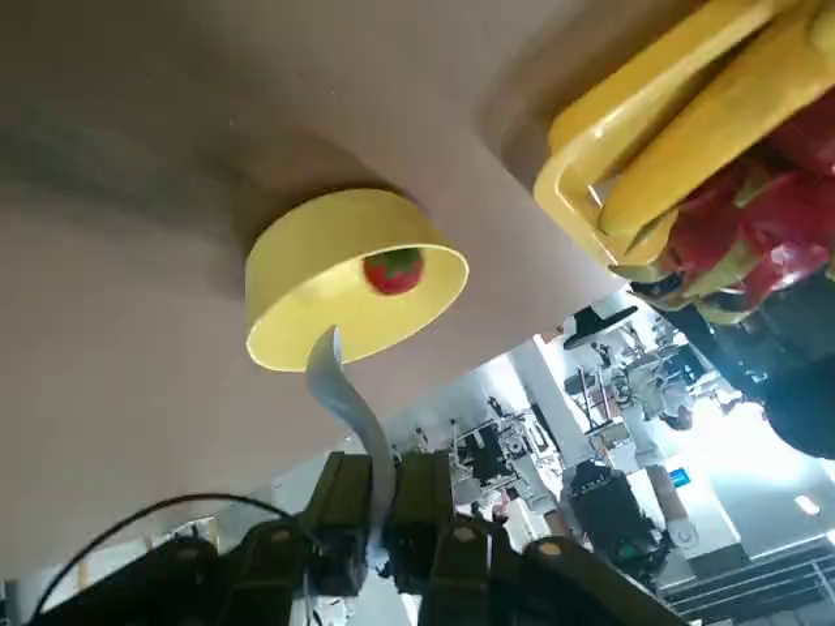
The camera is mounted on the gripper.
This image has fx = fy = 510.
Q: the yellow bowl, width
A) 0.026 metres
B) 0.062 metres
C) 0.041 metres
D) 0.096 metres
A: D
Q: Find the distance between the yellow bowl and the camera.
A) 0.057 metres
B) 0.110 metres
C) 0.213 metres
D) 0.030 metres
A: C
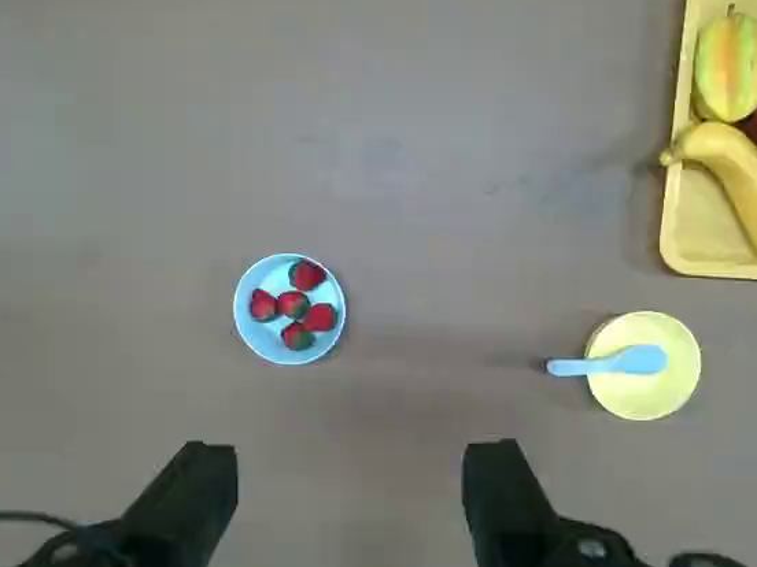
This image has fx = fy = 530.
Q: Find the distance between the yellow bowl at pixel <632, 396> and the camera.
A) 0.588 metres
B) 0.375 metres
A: A
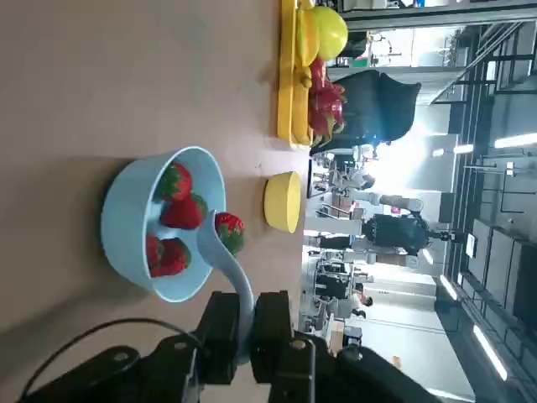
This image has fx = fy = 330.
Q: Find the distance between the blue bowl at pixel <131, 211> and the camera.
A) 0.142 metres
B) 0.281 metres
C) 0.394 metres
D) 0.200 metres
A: D
